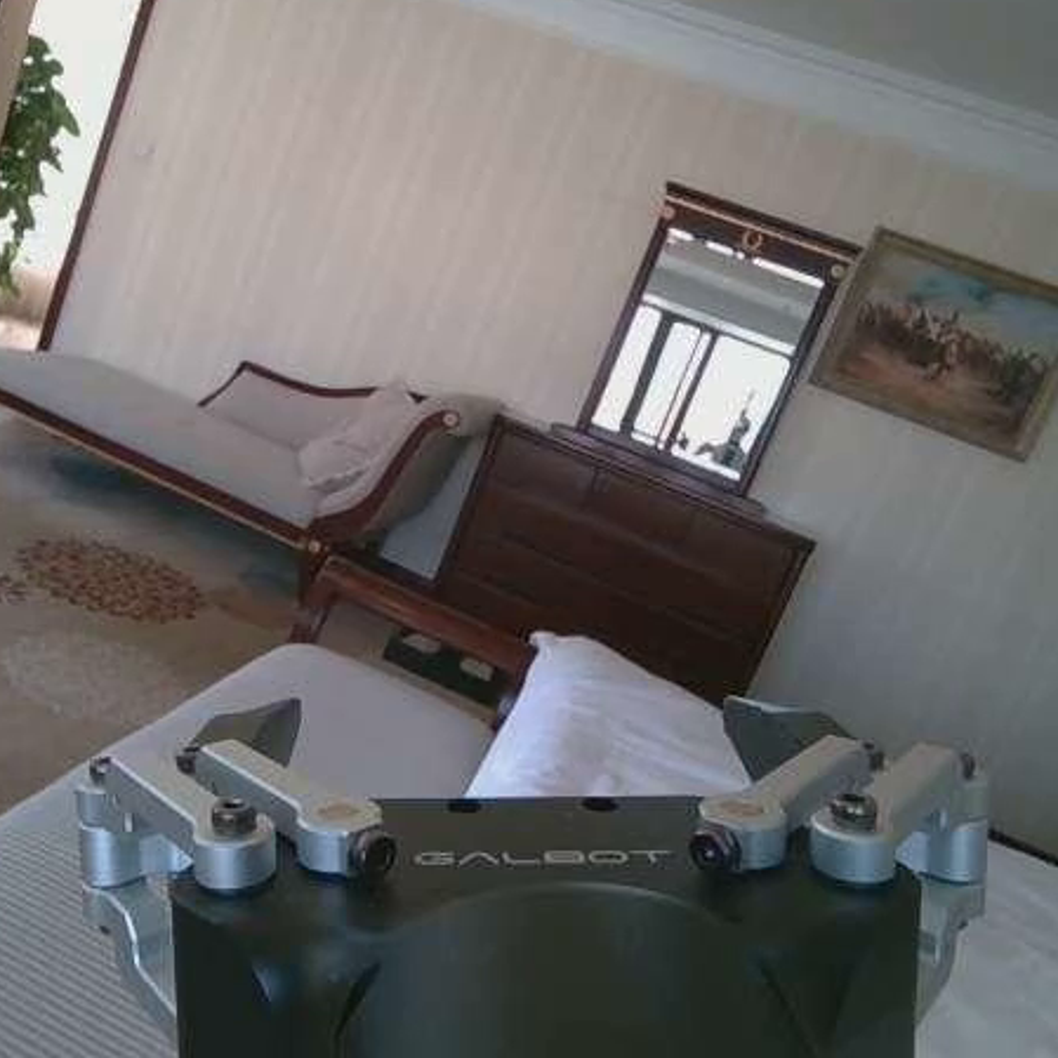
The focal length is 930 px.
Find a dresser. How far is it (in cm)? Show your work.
Position in the image: (583, 538)
Opposite edges: (468, 500), (773, 626)
Apparent span = sqrt((773 - 468)^2 + (626 - 500)^2) = 330 px
True span ≈ 113.1 cm
Distance = focal length * true span / apparent span = 930 * 113.1 / 330 = 318.7 cm
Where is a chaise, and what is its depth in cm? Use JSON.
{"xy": [314, 467], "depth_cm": 340.3}
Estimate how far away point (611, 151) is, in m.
3.56
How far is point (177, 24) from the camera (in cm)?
388.5
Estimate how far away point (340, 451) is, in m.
3.42
